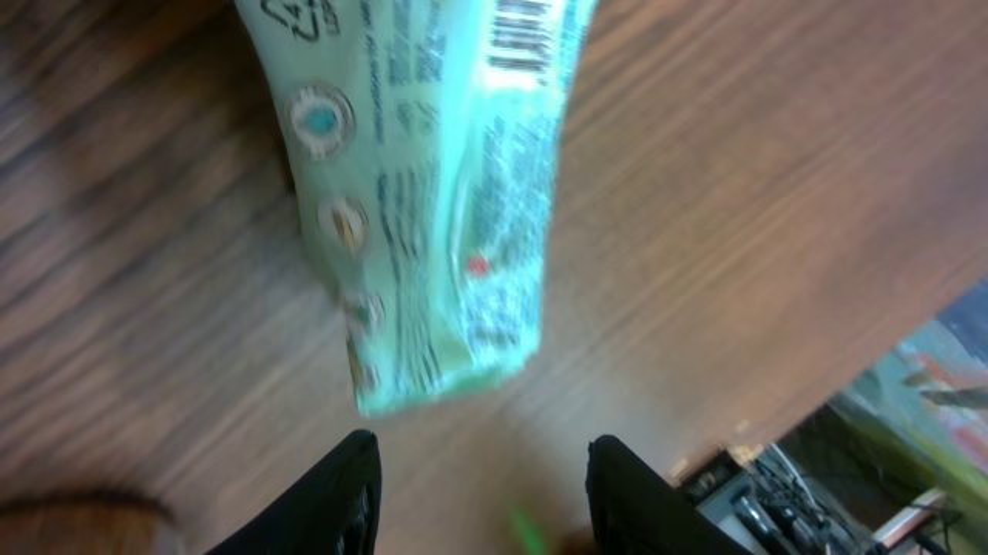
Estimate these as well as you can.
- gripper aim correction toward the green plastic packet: 1.3 centimetres to the left / 6.5 centimetres up
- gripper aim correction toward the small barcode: 0.6 centimetres to the right / 7.0 centimetres up
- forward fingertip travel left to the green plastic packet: 2.6 centimetres
